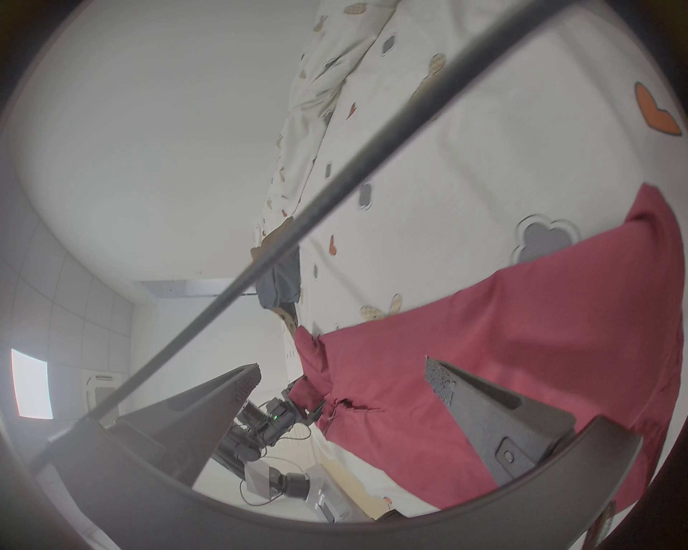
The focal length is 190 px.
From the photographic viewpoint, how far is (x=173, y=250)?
55.70 inches

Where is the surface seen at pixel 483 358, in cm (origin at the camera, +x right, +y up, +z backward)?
(8.9, -5.3, -9.5)

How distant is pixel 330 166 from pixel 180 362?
3488 mm

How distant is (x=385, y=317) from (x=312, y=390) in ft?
0.986

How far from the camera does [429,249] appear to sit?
16.2 centimetres

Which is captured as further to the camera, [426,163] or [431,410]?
[426,163]

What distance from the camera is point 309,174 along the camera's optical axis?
548mm

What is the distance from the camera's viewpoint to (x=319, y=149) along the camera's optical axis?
45.9 cm

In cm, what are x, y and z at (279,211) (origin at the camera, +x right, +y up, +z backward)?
(-33.8, 33.6, -93.1)

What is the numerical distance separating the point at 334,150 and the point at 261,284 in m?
0.553

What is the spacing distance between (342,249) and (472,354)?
0.264m

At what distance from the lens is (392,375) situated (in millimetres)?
174

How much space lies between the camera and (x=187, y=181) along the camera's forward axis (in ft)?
2.935

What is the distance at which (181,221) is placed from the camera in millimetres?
1162

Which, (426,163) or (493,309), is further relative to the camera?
(426,163)

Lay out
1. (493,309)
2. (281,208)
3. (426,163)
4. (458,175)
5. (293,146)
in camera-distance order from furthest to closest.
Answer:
(281,208) → (293,146) → (426,163) → (458,175) → (493,309)

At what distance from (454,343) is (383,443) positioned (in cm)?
17.8

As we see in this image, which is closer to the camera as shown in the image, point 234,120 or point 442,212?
point 442,212

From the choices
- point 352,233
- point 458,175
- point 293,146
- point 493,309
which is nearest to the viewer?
point 493,309

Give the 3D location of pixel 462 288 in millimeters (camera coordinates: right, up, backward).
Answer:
(95, -10, -132)

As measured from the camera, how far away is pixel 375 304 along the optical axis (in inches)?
9.52

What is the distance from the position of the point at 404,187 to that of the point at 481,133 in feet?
0.316

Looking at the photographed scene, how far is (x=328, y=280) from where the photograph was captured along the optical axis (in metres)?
0.395
